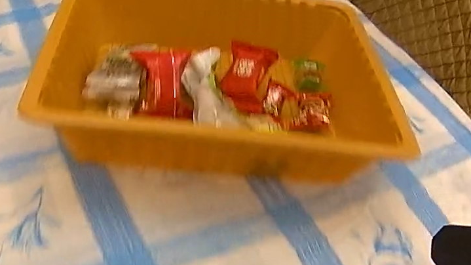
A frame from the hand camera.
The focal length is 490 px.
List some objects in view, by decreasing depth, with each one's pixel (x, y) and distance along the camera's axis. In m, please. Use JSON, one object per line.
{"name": "red snack packet", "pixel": [250, 63], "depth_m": 0.400}
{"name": "red snack packet", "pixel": [245, 105], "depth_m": 0.398}
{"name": "red snack packet", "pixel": [276, 94], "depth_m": 0.397}
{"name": "red snack packet", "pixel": [314, 115], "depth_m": 0.383}
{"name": "red snack packet", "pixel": [163, 96], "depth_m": 0.377}

